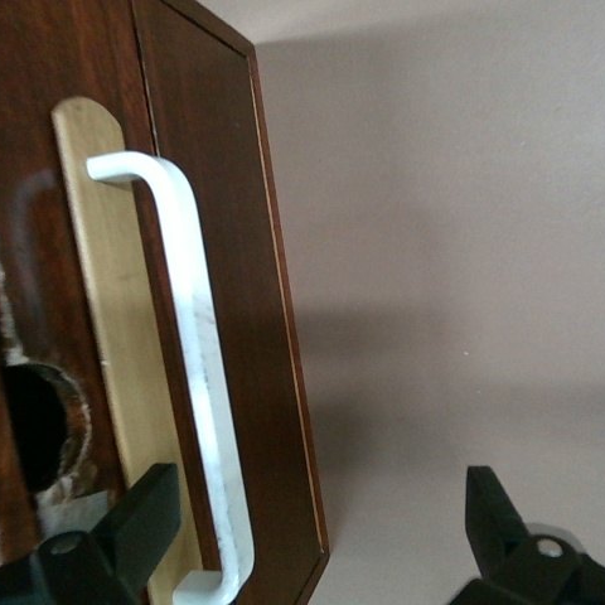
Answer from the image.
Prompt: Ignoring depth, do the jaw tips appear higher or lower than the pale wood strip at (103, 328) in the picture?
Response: Lower

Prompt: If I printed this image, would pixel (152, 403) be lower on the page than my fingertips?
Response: No

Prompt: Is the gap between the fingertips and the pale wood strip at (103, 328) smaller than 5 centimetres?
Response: No

